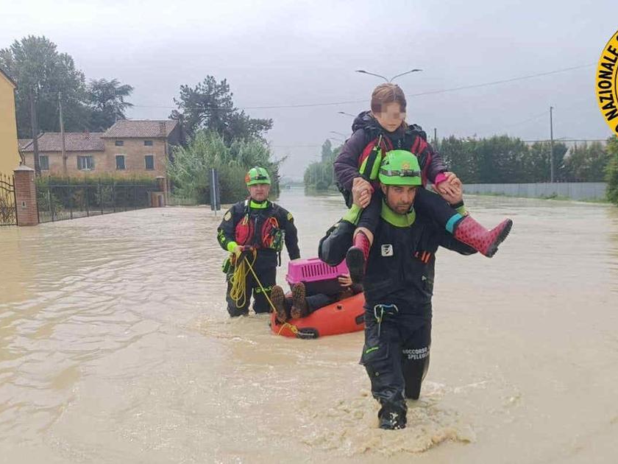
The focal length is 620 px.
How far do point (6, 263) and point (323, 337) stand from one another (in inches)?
352

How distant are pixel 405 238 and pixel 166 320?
4275 millimetres

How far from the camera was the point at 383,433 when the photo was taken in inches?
148

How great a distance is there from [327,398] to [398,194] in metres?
1.76

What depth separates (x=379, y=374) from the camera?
3.73m

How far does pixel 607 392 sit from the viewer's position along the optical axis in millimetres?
4452

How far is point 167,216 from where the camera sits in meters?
29.3

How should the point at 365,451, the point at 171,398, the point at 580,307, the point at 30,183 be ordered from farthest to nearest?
1. the point at 30,183
2. the point at 580,307
3. the point at 171,398
4. the point at 365,451

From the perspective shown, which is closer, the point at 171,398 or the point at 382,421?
the point at 382,421

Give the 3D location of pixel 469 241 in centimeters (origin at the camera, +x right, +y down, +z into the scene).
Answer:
(96, 6, 362)

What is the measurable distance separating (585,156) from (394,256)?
213 feet

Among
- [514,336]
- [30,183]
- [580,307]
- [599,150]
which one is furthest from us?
[599,150]

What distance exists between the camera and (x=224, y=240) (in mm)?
6575

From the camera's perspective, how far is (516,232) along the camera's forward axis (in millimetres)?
17649

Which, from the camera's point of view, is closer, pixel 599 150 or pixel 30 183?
pixel 30 183

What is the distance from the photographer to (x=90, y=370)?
211 inches

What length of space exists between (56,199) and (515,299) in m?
29.2

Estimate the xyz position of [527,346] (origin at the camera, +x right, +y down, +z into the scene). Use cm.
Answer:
(208, 109, 577)

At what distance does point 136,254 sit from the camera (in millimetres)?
13875

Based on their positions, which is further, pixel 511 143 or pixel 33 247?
pixel 511 143

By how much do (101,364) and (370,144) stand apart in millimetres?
3236

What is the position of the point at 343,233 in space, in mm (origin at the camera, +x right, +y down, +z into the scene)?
(204, 7, 3643)

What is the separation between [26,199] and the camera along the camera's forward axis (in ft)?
77.3
